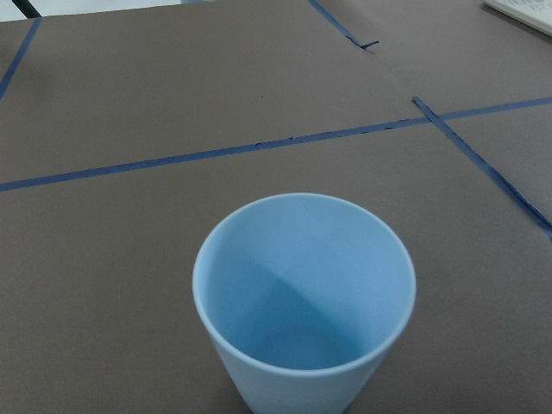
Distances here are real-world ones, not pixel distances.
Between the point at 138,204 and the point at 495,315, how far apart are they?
0.237 metres

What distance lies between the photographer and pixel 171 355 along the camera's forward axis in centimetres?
20.5

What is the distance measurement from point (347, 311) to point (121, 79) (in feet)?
1.201

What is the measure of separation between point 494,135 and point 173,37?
0.393m

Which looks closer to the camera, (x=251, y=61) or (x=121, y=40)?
(x=251, y=61)

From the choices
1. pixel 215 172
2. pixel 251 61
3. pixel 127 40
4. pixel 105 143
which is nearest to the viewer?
pixel 215 172

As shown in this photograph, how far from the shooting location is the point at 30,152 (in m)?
0.335

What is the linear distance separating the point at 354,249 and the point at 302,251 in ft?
0.081

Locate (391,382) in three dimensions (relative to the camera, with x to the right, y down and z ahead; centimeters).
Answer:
(5.6, 8.4, 19.4)

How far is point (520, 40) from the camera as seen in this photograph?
19.61 inches

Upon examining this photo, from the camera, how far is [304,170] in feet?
1.030

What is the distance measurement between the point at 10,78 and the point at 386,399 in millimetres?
480

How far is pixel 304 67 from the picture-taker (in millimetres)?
447

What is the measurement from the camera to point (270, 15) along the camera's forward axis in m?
0.570

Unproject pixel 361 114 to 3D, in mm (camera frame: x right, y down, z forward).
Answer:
(80, -89, 374)

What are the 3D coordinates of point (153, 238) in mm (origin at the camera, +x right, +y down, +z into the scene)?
(-81, 19, 264)

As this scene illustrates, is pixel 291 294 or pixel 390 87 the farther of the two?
pixel 390 87

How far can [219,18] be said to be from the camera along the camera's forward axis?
564 millimetres

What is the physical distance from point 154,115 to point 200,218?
15.1cm

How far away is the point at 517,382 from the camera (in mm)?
194

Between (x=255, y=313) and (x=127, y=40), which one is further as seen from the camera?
(x=127, y=40)

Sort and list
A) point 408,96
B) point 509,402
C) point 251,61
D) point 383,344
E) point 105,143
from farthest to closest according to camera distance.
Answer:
point 251,61 → point 408,96 → point 105,143 → point 509,402 → point 383,344

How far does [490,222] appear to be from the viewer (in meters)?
0.271
